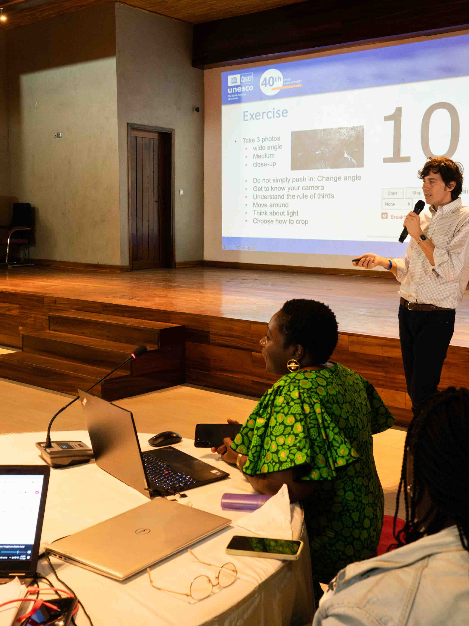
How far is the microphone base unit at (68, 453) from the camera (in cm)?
202.0
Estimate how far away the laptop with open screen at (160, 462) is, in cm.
186.2
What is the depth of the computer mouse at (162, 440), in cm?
219.5
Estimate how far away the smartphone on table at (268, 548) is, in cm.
143.0
